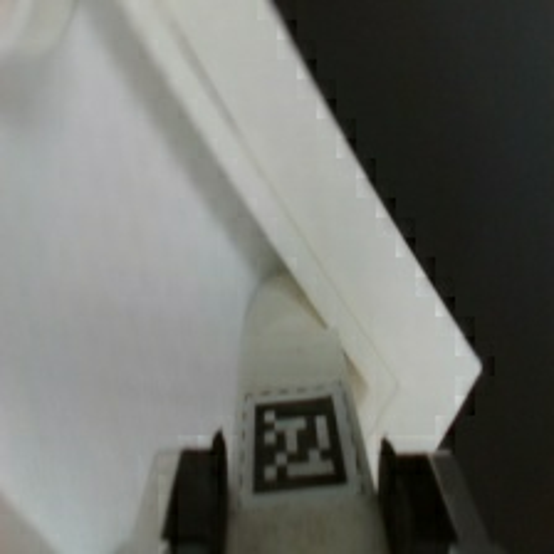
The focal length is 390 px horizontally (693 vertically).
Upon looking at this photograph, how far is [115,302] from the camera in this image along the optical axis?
149 mm

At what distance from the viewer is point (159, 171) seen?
0.461ft

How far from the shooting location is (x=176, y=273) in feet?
0.484

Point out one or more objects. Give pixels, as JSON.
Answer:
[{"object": "held leg", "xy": [300, 396]}]

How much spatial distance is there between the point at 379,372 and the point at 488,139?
6.6 centimetres

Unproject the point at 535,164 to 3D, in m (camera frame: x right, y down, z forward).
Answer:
(0.096, -0.023, 0.147)

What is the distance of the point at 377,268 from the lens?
0.123 metres

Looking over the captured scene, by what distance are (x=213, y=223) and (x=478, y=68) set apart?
3.95 inches

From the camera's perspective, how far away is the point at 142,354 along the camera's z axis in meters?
0.153

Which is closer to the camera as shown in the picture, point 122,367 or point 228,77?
point 228,77

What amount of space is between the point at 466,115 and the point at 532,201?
34 millimetres

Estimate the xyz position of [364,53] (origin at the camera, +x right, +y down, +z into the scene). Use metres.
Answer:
(0.029, -0.043, 0.138)

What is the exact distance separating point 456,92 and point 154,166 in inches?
4.31

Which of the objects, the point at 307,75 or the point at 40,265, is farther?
the point at 40,265

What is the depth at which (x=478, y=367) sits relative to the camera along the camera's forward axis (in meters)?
0.132

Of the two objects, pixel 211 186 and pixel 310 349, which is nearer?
pixel 310 349

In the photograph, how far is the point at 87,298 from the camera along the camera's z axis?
0.148m

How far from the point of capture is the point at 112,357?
0.153 meters
